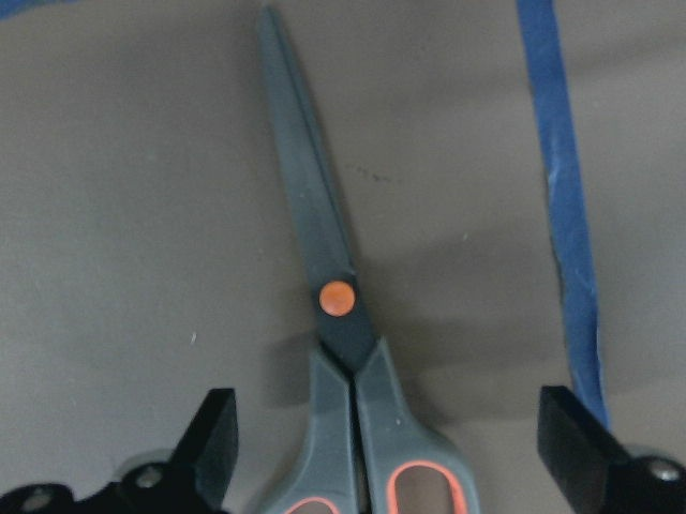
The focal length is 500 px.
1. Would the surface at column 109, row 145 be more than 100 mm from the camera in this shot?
yep
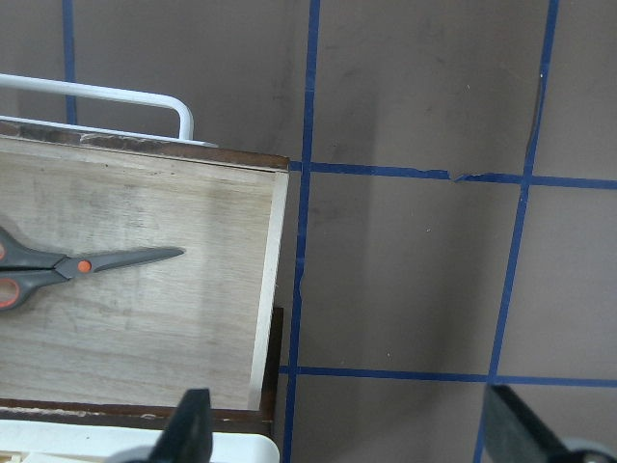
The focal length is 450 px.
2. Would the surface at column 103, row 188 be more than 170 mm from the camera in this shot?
yep
